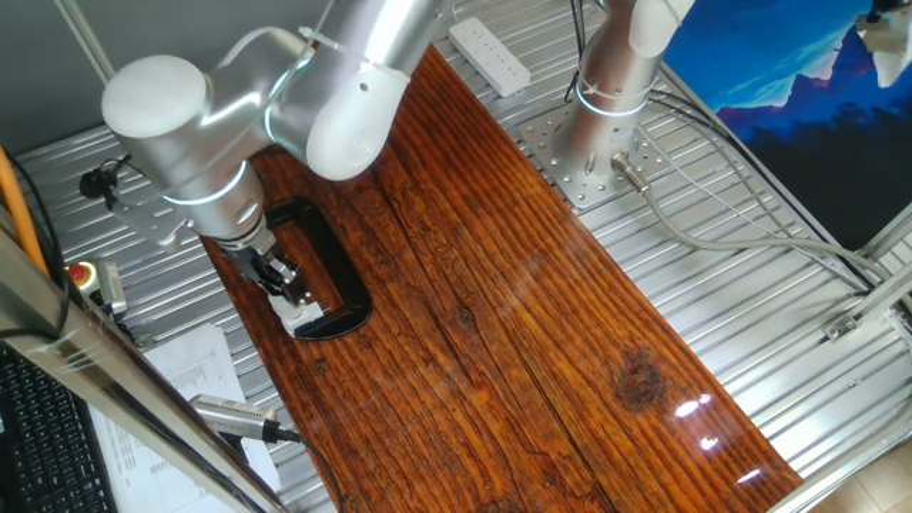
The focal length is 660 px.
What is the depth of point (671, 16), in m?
0.937
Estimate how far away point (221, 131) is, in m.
0.625
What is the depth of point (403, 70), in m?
0.623
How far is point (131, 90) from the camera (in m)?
0.554
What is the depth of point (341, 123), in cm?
60.3
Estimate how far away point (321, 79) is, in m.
0.611
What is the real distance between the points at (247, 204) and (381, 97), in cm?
21.8
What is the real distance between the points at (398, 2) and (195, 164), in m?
0.248
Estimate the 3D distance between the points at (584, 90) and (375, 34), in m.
0.591
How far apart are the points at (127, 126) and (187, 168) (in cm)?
7.3
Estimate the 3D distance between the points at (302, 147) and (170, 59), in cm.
13.4
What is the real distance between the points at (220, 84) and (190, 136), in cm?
5.5
